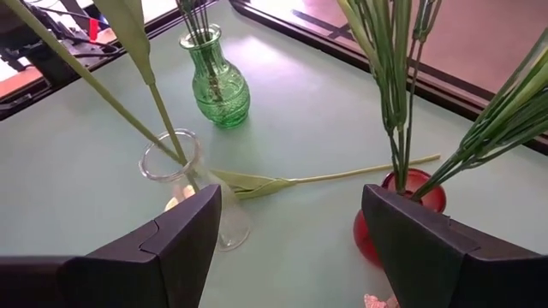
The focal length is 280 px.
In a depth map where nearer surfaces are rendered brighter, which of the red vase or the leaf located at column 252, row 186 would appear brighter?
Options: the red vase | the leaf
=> the red vase
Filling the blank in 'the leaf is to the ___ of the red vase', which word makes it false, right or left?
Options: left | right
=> right
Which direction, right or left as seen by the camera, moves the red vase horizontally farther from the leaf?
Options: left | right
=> right
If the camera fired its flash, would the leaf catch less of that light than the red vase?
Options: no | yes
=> yes
